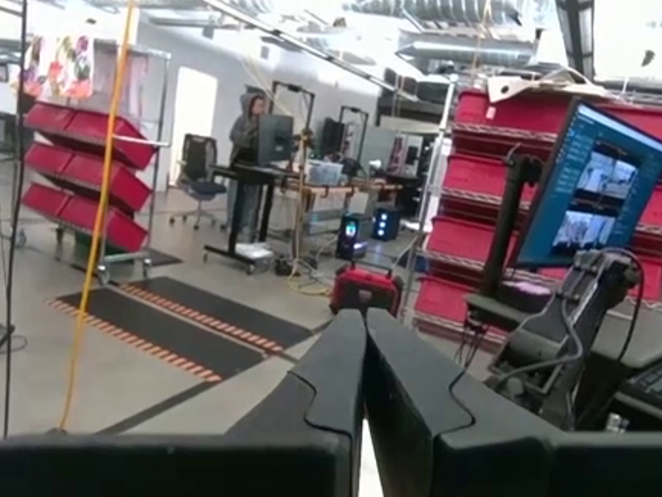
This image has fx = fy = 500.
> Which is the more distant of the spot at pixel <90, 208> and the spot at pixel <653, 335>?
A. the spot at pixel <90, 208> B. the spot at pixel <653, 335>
A
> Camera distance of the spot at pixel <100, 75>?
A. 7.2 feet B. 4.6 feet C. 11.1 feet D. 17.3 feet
C
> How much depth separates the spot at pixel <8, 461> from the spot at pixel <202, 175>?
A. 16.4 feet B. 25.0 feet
A
